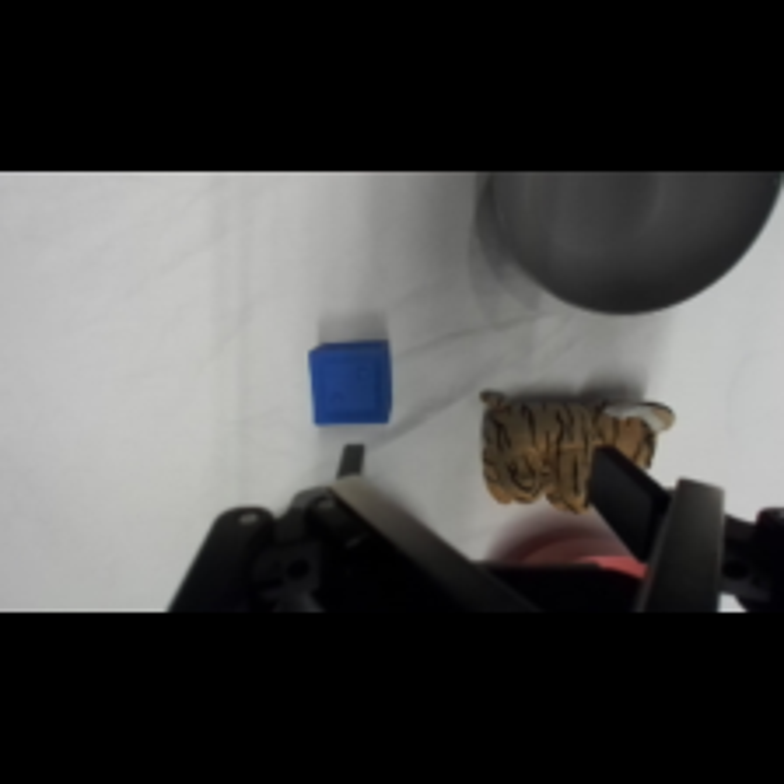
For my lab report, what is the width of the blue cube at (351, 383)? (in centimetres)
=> Approximately 5.6 cm.
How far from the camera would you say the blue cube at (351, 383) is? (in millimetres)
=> Approximately 307 mm.
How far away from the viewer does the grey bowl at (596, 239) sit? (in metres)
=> Approximately 0.321 m.
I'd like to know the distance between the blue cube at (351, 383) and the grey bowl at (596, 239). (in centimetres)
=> Approximately 21.5 cm.
